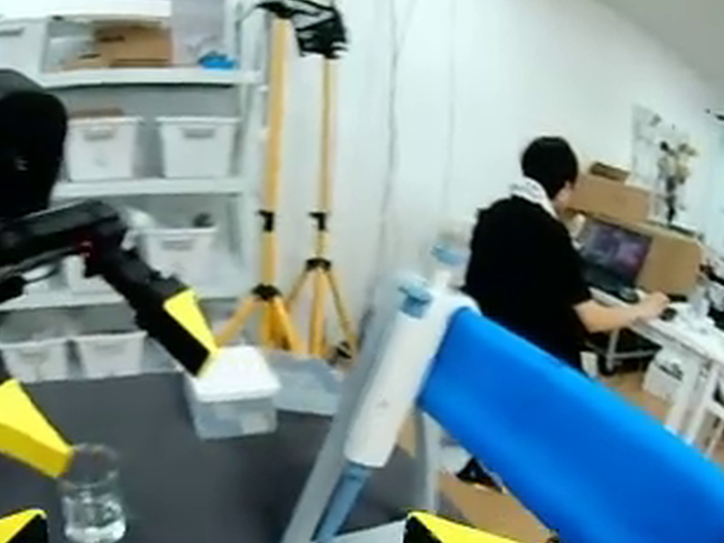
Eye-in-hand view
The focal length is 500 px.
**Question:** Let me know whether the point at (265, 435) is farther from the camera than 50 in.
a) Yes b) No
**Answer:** b

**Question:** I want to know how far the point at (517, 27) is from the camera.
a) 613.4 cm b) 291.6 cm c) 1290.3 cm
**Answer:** b

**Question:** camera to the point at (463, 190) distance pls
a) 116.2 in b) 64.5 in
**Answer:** a

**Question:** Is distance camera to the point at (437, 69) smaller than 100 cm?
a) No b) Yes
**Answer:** a

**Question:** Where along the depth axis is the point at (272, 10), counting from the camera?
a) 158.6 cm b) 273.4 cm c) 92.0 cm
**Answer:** a

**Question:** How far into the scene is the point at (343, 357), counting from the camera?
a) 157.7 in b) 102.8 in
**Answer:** b

